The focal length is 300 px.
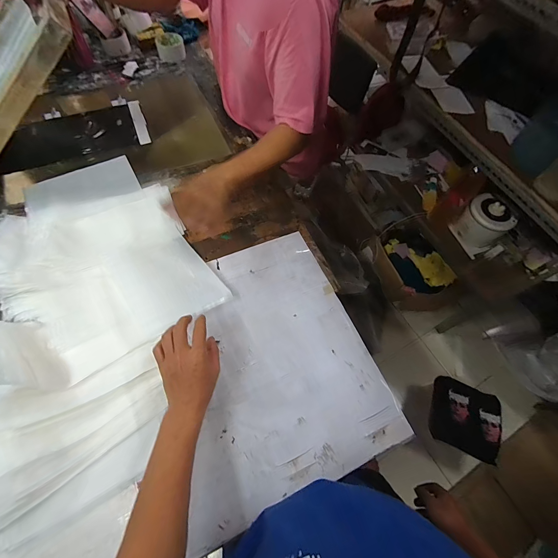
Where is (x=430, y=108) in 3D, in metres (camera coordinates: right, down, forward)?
(0.526, -0.592, 1.033)

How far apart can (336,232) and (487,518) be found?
1.403 metres

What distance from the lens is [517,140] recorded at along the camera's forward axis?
857mm

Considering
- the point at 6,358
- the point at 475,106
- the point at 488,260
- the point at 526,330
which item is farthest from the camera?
the point at 526,330

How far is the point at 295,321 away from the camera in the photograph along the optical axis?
0.591 m

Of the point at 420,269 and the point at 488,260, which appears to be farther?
the point at 420,269

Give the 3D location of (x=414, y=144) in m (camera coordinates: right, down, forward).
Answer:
(0.692, -0.684, 1.516)

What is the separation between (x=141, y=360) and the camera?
1.747 ft

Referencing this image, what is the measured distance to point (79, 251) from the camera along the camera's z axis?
620mm

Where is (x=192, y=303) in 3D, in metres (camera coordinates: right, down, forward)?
(-0.168, 0.048, 0.576)

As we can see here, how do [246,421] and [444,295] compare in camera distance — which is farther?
[444,295]

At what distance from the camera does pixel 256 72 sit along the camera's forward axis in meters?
0.717

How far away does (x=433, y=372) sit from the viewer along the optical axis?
1417 millimetres

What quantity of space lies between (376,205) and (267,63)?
1181mm

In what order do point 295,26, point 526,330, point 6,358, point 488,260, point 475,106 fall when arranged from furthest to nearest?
point 526,330
point 488,260
point 475,106
point 295,26
point 6,358

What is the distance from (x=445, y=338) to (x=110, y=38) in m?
1.788

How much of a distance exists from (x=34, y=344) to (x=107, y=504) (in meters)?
0.287

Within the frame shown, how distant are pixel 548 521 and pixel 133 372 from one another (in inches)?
62.26

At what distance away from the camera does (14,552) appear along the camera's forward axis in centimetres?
41.8

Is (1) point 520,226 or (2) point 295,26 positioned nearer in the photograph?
(2) point 295,26

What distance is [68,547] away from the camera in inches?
16.88

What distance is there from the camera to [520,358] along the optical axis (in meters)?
1.379

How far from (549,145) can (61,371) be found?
1237 millimetres
